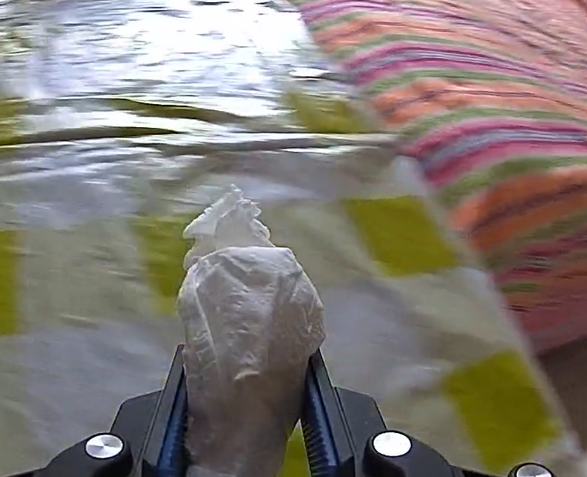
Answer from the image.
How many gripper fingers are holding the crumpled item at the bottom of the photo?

Two fingers

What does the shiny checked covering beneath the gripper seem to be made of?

Thin, glossy plastic

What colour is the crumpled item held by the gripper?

The crumpled item is white.

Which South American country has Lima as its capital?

Lima is the capital of Peru.

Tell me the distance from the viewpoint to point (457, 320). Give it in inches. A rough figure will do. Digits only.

9

